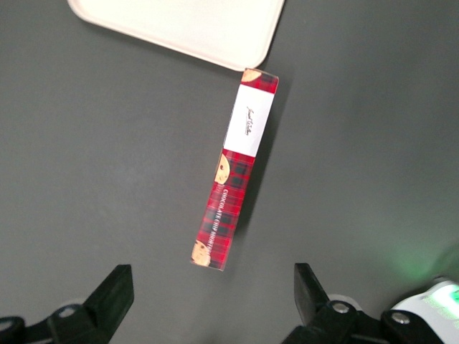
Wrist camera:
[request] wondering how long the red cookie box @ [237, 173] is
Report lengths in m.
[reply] 0.234 meters
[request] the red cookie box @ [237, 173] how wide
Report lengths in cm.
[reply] 3.8 centimeters
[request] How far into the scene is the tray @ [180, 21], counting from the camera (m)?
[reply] 0.368 meters
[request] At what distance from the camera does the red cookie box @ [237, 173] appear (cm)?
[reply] 31.7 centimeters
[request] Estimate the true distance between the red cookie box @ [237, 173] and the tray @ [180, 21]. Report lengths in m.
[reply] 0.221 meters
